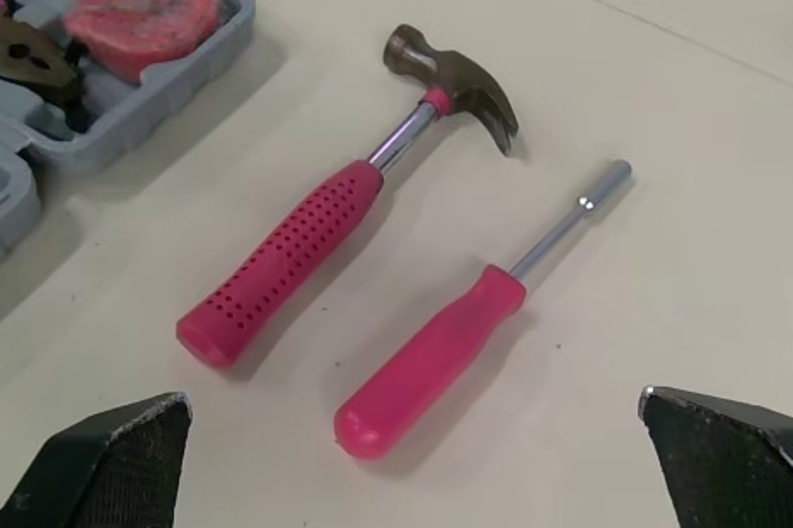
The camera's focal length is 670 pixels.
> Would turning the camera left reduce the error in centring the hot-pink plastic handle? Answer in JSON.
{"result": "yes"}
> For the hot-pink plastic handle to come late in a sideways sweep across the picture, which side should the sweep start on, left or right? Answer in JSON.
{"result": "right"}
